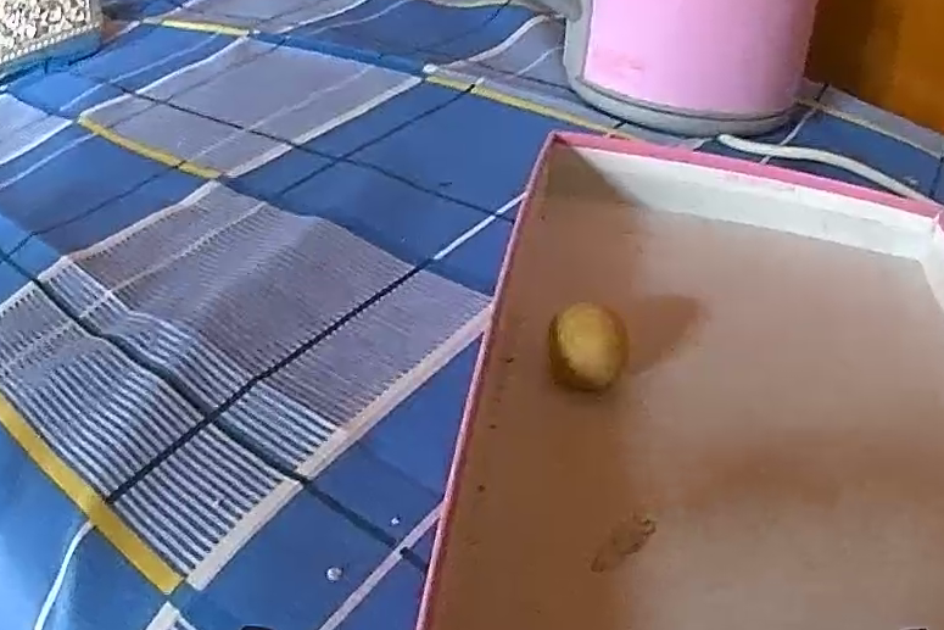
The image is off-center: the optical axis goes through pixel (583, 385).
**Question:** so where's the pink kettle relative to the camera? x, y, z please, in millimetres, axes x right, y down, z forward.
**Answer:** (53, -213, 338)

